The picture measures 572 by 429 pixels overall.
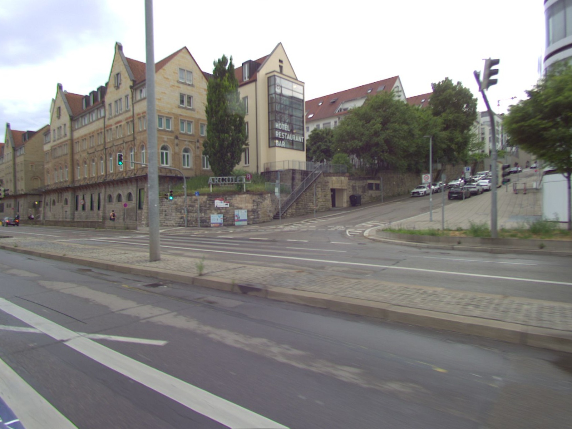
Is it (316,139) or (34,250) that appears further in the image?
(316,139)

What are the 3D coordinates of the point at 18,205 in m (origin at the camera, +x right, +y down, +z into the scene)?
(-59.35, -1.97, 75.82)

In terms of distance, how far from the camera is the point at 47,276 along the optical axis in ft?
27.7

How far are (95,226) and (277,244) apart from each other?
28732 millimetres

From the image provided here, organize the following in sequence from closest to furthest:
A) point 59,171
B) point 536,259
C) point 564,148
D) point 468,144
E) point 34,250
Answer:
point 536,259 → point 34,250 → point 564,148 → point 59,171 → point 468,144

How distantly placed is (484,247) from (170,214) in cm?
2870

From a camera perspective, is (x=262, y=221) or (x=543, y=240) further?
(x=262, y=221)

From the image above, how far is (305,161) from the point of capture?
150 ft

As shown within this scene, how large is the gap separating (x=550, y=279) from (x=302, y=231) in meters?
17.4

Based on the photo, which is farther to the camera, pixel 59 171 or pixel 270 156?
pixel 59 171

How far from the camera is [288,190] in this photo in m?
38.3

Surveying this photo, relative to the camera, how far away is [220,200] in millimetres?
32160

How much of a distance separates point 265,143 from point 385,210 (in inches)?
612

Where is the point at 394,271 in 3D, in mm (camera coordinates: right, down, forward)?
(2795, 1420, 9404)

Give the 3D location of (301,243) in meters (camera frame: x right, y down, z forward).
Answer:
(0.75, 1.46, 18.08)

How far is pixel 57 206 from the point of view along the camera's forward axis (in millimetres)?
55911

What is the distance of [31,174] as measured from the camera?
73240mm

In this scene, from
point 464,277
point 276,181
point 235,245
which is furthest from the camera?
point 276,181

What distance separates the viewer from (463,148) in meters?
76.3

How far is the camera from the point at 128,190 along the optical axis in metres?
41.3

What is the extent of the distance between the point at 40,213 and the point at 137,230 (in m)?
43.3

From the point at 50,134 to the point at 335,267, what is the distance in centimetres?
6819

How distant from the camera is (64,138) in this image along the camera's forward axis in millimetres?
54128
